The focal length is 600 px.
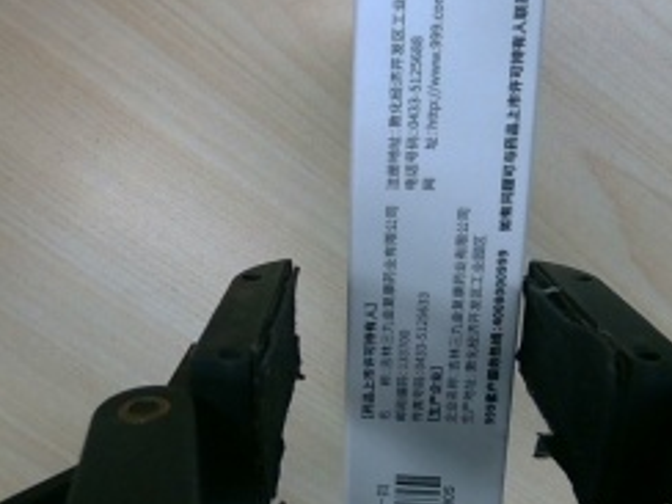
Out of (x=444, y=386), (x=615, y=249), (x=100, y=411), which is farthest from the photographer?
(x=615, y=249)

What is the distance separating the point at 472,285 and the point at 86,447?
5.0 cm

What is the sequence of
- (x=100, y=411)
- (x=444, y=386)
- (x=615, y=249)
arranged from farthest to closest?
(x=615, y=249), (x=444, y=386), (x=100, y=411)

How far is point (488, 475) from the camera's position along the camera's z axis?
0.313ft

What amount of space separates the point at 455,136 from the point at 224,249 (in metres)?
0.130

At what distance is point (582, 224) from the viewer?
186mm

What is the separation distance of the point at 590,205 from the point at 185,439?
0.517ft

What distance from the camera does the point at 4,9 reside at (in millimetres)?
182

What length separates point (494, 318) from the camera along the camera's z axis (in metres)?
0.080

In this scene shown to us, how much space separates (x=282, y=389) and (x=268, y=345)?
0.035 feet

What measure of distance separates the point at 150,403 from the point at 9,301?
0.510 feet

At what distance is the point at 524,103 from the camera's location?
73mm

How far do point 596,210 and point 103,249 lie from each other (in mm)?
157

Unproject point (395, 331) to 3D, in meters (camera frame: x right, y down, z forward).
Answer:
(0.009, 0.012, 0.092)

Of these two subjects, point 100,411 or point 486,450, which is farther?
point 486,450

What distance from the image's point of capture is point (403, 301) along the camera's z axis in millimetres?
86

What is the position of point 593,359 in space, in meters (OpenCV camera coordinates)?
(0.032, 0.013, 0.074)

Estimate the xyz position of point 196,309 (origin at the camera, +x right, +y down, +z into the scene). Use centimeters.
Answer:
(-4.5, 1.9, 19.8)

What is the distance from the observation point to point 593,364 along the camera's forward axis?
0.073 meters

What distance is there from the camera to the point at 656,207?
0.184 metres

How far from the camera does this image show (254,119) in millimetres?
185

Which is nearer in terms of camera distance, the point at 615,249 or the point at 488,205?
the point at 488,205

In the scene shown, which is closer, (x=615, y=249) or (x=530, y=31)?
(x=530, y=31)
